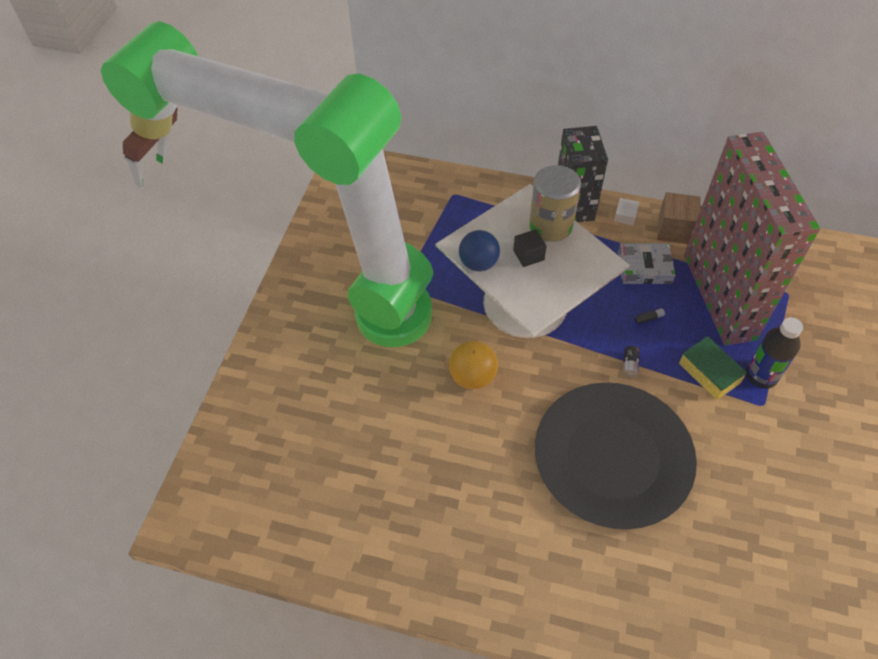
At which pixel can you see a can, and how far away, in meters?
[554,202], 1.257 meters

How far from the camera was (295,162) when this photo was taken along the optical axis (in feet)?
8.559

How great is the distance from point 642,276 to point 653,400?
25.2 cm

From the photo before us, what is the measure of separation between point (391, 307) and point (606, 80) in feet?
2.371

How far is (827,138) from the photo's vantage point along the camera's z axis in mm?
1618

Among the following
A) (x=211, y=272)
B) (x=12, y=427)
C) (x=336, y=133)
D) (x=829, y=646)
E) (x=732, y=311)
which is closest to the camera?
(x=336, y=133)

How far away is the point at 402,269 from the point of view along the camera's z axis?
1288mm

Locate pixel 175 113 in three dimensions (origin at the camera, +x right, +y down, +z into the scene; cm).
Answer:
(-46.1, -37.7, 140.2)

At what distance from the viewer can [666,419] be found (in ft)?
4.241

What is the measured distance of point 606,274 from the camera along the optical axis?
129.9 cm

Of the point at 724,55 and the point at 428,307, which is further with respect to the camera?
the point at 724,55

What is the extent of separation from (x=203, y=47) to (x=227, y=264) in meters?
1.050

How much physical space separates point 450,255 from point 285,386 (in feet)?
1.167

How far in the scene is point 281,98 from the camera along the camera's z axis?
110.4 centimetres

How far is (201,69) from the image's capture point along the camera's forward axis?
117.2cm

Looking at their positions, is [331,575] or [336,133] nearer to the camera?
[336,133]

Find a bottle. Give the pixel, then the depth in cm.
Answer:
(775, 354), 125.8 cm

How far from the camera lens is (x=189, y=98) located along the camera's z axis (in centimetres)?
118.9

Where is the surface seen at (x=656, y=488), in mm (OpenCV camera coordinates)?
(335, 245, 1235)
